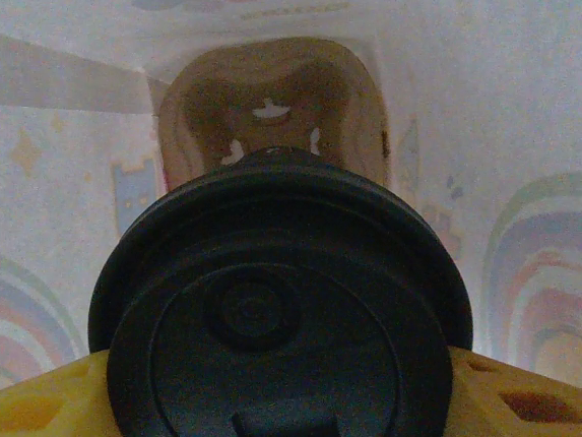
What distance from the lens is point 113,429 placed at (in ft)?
0.256

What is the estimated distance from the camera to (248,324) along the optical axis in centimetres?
7.5

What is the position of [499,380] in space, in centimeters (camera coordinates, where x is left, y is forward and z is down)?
(-3.8, 7.4, 3.0)

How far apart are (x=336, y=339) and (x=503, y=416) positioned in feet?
0.094

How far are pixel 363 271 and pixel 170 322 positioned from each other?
37 mm

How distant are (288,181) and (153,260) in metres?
0.031

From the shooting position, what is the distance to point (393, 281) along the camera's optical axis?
0.071 m

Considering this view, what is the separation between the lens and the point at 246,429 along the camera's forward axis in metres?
0.081

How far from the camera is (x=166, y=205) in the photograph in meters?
0.077

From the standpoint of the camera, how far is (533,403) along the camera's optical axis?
72mm

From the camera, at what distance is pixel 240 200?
0.079 meters

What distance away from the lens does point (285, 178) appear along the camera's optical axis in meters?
0.077

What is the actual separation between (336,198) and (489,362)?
0.046 metres

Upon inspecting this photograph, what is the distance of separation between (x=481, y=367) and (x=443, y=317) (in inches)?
0.46

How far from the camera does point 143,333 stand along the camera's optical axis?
7.2 cm

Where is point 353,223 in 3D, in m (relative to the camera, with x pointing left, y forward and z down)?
(-0.012, 0.080, 0.001)

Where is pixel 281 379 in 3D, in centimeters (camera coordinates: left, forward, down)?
(0.2, 7.7, 3.1)

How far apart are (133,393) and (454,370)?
0.063m
